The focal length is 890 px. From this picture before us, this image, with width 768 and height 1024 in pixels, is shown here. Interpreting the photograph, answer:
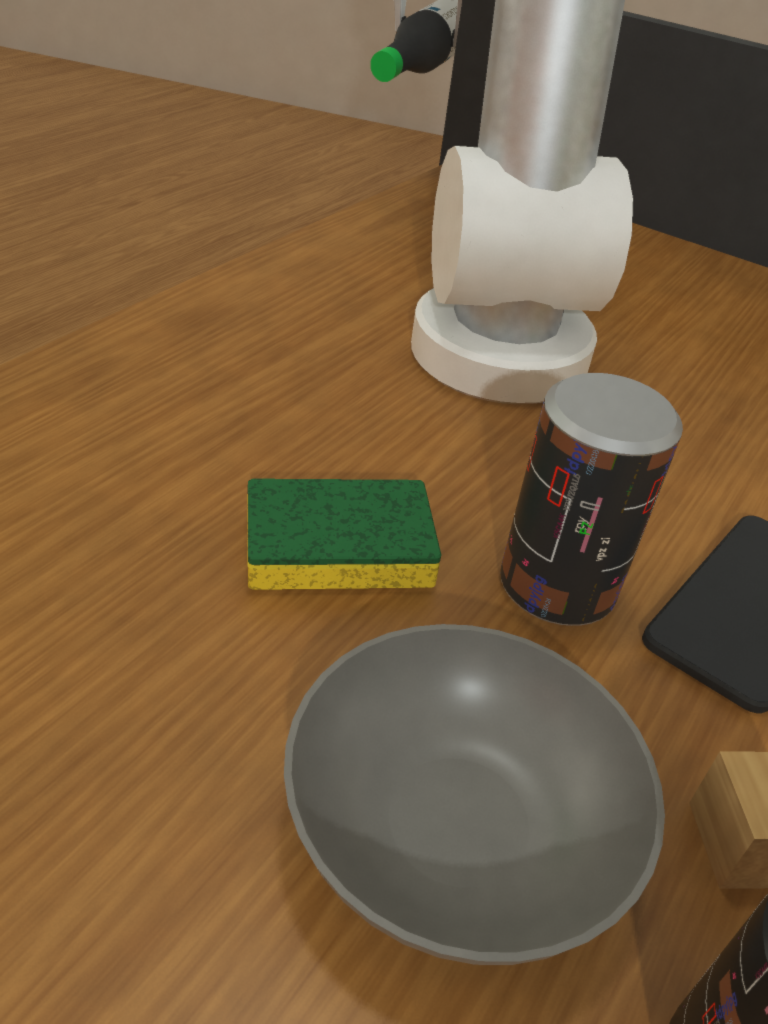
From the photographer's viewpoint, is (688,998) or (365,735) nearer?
(688,998)

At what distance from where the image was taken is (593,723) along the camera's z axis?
0.394 meters

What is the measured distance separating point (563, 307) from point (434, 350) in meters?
0.095

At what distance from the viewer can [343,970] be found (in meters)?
0.333

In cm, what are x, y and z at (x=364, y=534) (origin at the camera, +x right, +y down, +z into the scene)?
(-1.1, 1.2, 48.1)

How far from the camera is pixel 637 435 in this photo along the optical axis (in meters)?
0.406

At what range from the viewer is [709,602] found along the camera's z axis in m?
0.493

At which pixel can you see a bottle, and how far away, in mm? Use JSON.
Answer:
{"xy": [418, 42], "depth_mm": 960}

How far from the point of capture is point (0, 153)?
113.21 inches

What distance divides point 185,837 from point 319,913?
0.063 metres

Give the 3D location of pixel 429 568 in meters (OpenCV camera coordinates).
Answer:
(0.024, 0.030, 0.478)

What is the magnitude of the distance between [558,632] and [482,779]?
0.352ft

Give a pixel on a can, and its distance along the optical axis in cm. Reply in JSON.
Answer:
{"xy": [587, 495], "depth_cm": 41.9}

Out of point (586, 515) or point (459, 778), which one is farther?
point (586, 515)

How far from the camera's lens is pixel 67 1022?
1.018 ft

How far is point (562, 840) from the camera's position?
375mm

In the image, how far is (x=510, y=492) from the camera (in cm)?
56.3

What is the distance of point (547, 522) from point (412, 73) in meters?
3.358

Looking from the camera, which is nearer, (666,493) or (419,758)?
(419,758)
